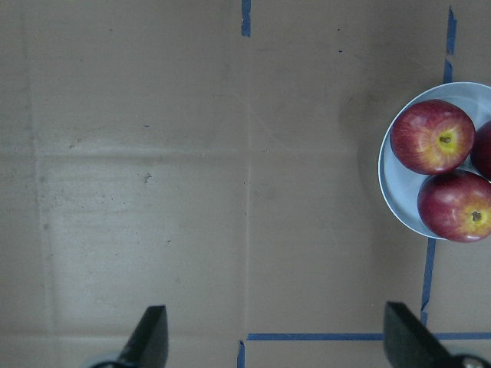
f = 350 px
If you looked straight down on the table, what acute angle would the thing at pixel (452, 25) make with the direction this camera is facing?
2°

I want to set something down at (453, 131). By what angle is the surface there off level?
3°

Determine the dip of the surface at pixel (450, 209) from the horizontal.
37°

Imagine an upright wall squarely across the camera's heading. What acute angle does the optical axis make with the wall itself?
10°

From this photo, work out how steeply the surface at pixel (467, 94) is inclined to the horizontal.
27°

